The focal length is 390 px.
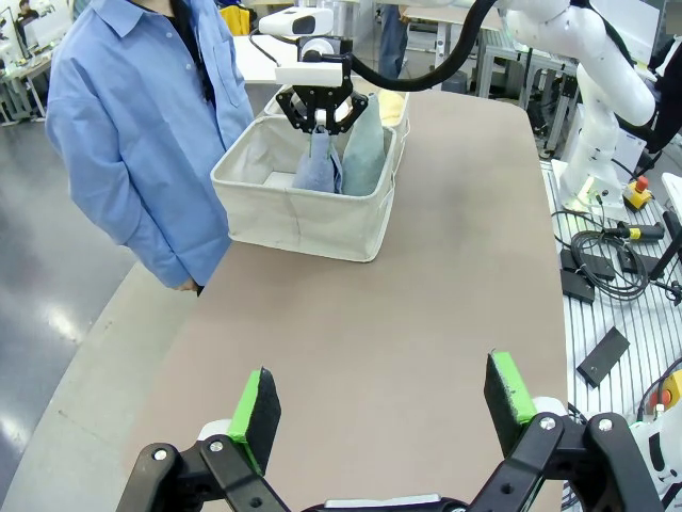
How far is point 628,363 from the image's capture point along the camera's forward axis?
25.06 inches

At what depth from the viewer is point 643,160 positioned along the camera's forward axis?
2.12 meters

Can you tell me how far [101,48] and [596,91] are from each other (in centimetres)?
107.5

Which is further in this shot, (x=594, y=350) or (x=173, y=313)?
(x=173, y=313)

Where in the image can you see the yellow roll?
(392, 102)

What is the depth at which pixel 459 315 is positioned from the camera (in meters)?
0.58

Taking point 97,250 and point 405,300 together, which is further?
point 97,250

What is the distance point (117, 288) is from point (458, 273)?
68.38 inches

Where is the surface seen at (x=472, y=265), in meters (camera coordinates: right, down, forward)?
(0.231, 0.008, 0.640)

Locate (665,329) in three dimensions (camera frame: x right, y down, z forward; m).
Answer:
(0.784, 0.164, 0.677)

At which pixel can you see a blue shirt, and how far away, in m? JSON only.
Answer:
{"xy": [137, 127], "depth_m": 0.625}

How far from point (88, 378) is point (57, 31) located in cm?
374.0

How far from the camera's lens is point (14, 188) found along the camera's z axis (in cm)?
246.2

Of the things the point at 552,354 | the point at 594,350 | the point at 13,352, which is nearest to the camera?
the point at 552,354

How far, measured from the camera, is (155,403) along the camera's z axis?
0.49 meters

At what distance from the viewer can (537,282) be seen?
60.9cm

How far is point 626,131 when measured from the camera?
1743 mm

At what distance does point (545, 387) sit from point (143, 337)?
1595 millimetres

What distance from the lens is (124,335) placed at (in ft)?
5.12
